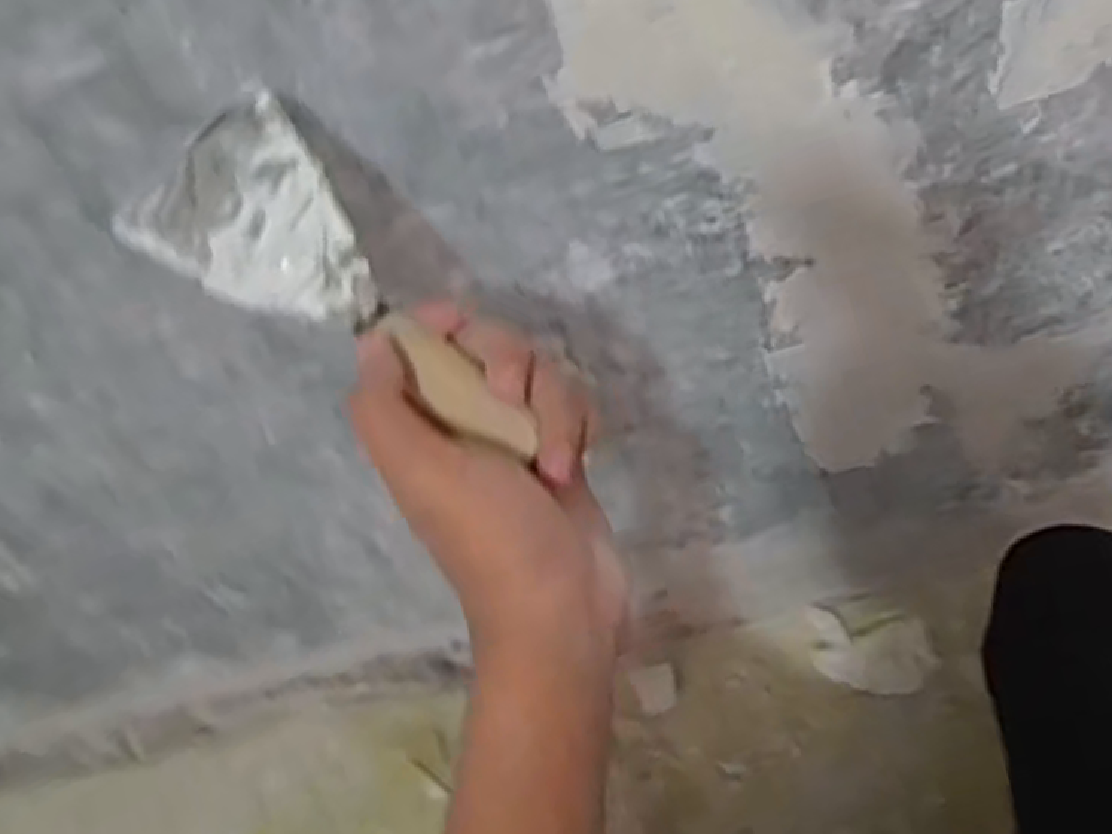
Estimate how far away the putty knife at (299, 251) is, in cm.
39.6
